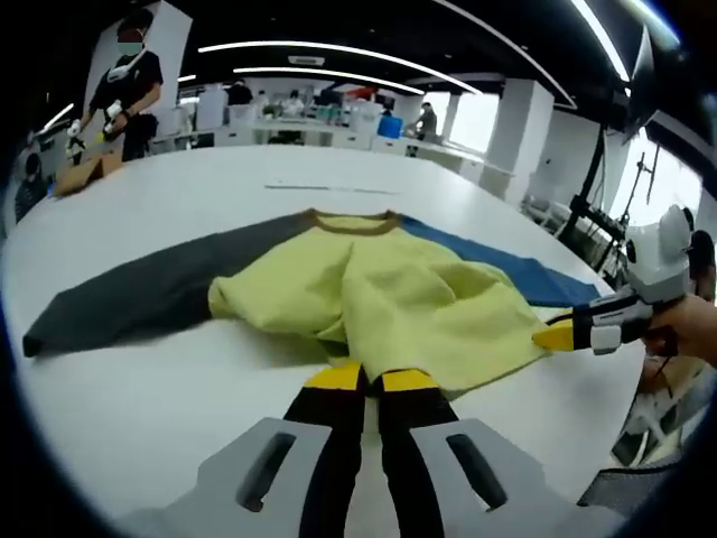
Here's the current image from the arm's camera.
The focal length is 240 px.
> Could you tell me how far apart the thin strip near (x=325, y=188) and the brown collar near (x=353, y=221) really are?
Best guess: 6.3in.
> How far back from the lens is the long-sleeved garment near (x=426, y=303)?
7.9in.
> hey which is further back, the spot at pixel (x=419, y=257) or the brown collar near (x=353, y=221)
The brown collar near (x=353, y=221).
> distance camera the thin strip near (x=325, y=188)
Close to 17.5in.
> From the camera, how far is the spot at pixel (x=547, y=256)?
Maybe 15.4in.
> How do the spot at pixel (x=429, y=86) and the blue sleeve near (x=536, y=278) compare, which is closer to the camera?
The blue sleeve near (x=536, y=278) is nearer.
